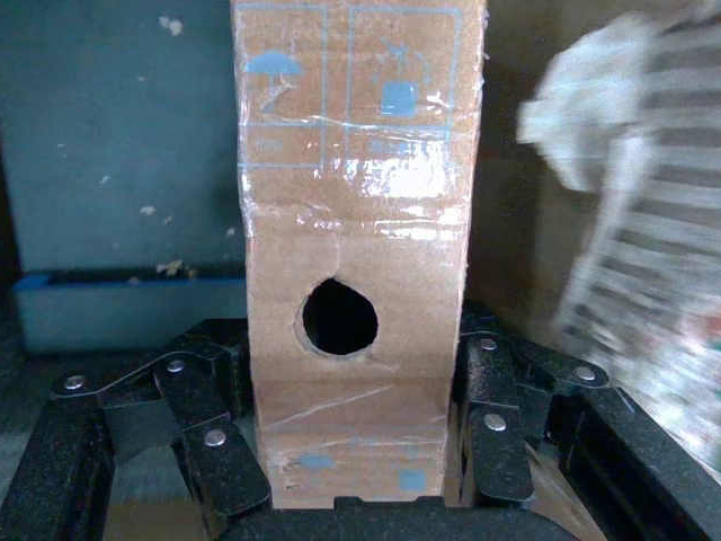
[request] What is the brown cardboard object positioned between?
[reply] The black gripper's jaws
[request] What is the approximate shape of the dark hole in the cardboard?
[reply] Roughly circular
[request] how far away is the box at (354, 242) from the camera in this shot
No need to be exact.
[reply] The distance between the camera and the box at (354, 242) comes out to 11 cm.
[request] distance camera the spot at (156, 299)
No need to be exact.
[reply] From the lens, the spot at (156, 299) is about 25 cm away.
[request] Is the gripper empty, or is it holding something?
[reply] Holding something
